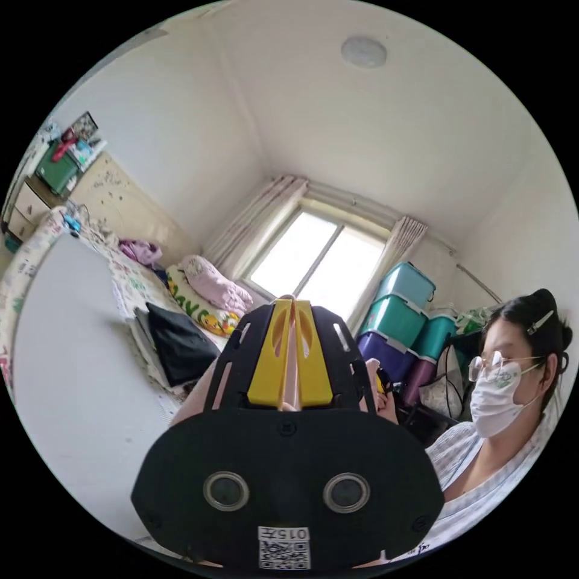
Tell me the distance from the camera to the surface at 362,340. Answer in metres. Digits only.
1.31

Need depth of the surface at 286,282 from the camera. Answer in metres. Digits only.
2.41

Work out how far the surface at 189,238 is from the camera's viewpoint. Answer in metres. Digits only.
2.27

